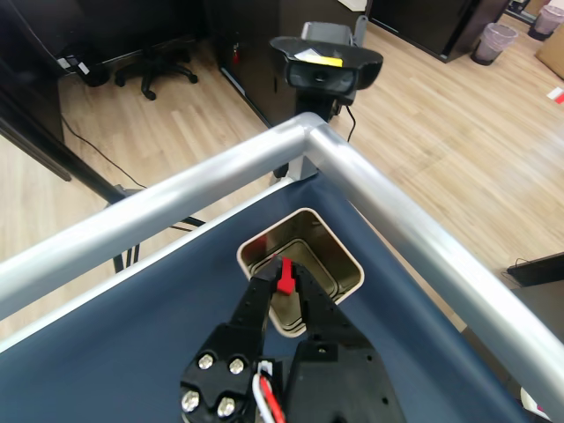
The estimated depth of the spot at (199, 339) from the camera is 22.0 cm.
